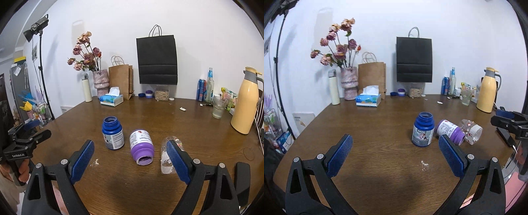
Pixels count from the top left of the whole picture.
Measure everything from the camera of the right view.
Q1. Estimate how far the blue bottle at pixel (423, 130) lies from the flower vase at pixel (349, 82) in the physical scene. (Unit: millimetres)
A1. Straight line: 579 millimetres.

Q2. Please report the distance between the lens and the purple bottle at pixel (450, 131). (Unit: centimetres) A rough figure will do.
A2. 27 centimetres.

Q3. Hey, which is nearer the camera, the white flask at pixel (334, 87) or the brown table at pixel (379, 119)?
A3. The nearer one is the brown table.

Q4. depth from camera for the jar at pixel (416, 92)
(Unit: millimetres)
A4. The camera is 733 millimetres from the jar at pixel (416, 92).

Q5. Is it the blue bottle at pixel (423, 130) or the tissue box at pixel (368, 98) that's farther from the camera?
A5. The tissue box lies farther out.

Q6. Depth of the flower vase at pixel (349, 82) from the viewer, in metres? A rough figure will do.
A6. Around 0.63 metres.

